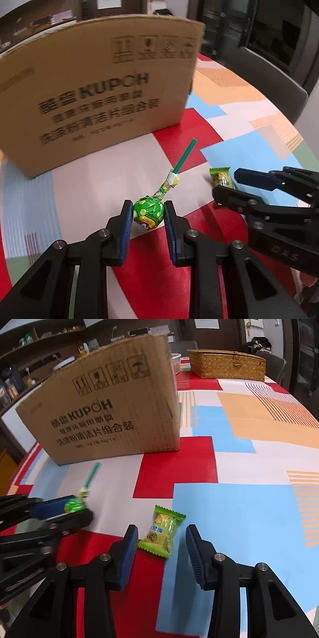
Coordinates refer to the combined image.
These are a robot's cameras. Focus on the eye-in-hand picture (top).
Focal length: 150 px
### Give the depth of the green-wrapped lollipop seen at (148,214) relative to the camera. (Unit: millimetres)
106 mm

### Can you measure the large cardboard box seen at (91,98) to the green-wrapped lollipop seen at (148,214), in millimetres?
110 mm

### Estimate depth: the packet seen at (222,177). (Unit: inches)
6.3 in

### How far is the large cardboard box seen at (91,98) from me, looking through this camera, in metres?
0.118 m

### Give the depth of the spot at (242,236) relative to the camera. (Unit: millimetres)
137 mm

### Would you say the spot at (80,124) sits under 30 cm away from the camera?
yes

